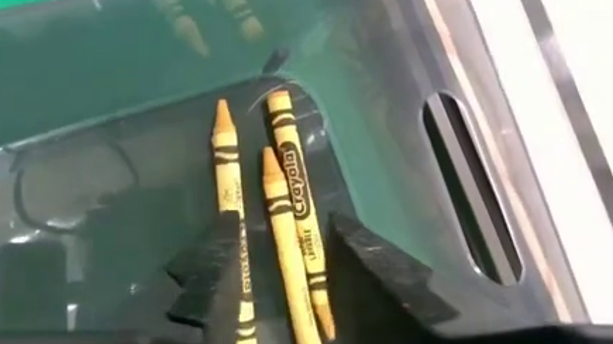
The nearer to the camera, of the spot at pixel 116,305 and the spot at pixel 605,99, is the spot at pixel 116,305.
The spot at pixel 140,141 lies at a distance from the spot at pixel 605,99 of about one hundred sixty-three centimetres.
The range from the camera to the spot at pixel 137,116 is sixteen centimetres.
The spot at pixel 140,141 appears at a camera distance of sixteen centimetres.
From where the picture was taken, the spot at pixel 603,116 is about one hundred forty-seven centimetres away.
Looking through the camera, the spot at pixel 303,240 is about seventeen centimetres away.
